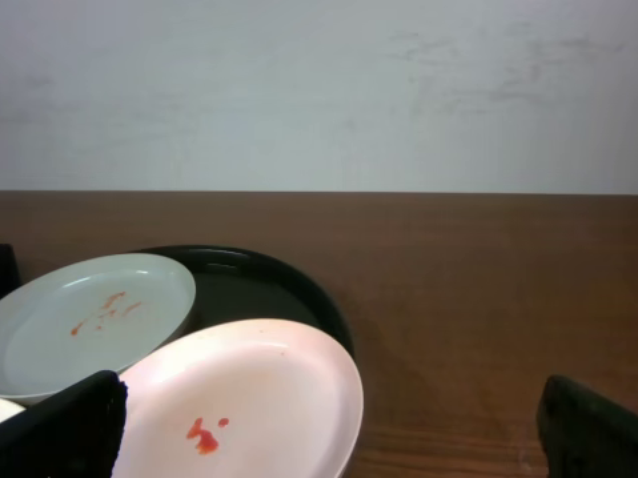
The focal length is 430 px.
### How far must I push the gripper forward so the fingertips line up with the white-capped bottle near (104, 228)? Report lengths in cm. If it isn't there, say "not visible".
not visible

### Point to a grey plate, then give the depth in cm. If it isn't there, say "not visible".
(75, 325), 39.6 centimeters

